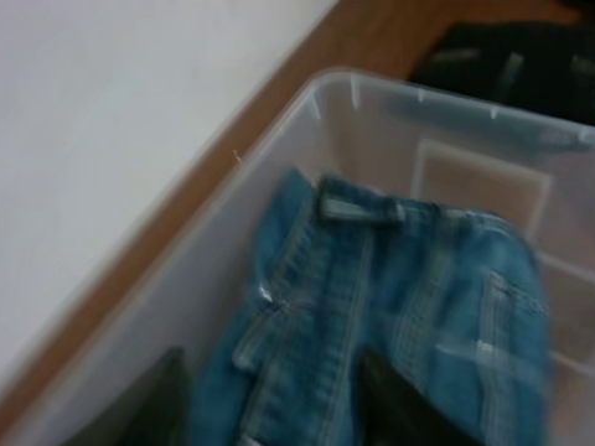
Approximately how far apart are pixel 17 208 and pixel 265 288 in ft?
0.839

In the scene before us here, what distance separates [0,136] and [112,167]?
108 mm

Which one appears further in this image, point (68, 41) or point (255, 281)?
point (68, 41)

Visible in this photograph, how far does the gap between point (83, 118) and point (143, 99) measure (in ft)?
0.221

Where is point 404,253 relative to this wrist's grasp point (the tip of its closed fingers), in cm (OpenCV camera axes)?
(7.6, -1.4, 17.1)

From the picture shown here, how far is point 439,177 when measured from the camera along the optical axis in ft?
1.126

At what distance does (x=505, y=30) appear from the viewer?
44.0cm

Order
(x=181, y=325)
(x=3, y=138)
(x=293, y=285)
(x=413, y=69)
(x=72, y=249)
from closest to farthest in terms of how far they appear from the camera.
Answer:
(x=293, y=285) → (x=181, y=325) → (x=3, y=138) → (x=72, y=249) → (x=413, y=69)

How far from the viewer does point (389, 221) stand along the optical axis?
0.922 feet

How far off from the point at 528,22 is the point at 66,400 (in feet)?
1.779

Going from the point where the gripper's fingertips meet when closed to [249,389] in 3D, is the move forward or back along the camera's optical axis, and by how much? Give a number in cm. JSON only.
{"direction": "forward", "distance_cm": 13.6}

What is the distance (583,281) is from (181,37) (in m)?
0.440

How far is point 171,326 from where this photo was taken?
0.929ft

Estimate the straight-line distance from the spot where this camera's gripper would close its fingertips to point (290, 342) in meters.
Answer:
0.150

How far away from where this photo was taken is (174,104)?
44.7 cm

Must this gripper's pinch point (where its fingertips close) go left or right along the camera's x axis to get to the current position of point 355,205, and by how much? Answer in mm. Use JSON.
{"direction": "right", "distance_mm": 48}

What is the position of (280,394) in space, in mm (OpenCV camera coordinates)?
(-10, 96, 224)

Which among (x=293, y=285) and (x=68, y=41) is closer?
(x=293, y=285)

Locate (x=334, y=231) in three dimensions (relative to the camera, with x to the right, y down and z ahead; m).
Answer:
(0.025, 0.006, 0.286)

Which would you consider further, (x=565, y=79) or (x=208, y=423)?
(x=565, y=79)

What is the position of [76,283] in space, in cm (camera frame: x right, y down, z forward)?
(-24.3, 6.6, 42.5)

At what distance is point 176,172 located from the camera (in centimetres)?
48.6

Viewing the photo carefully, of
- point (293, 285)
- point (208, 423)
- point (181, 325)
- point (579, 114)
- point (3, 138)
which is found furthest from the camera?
point (579, 114)

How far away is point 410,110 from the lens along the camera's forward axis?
312 millimetres

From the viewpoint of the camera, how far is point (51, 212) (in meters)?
0.376

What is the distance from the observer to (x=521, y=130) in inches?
10.74

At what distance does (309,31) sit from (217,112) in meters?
0.205
